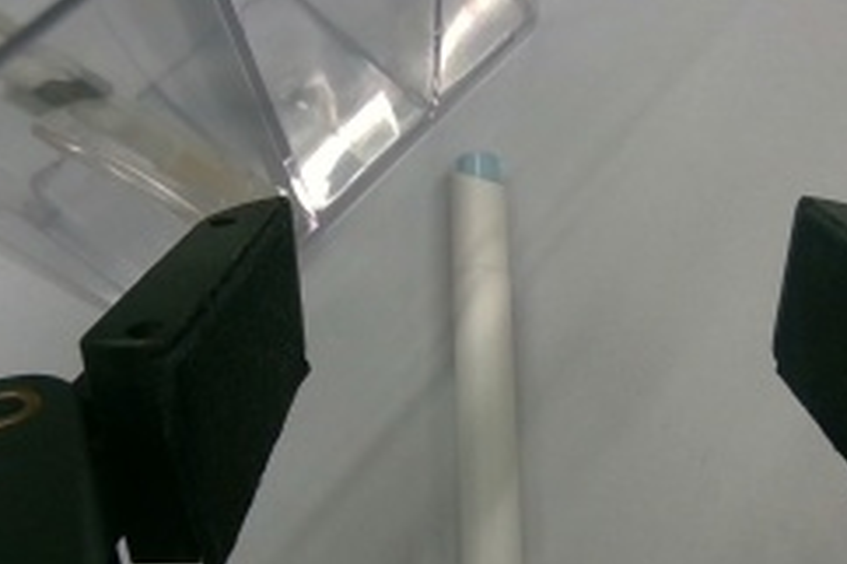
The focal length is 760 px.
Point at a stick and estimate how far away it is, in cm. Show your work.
Pixel: (491, 443)
Endpoints: (457, 430), (516, 428)
Size in pixels = sqrt((516 - 457)^2 + (430 - 428)^2) = 59 px
Real size: about 1.3 cm
Depth = focal length * real size / size in pixels = 760 * 1.3 / 59 = 16.7 cm
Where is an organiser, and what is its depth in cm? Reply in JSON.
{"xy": [183, 57], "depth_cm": 10.0}
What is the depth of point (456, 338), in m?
0.168
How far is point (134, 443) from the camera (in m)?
0.071
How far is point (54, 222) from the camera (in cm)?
10.8
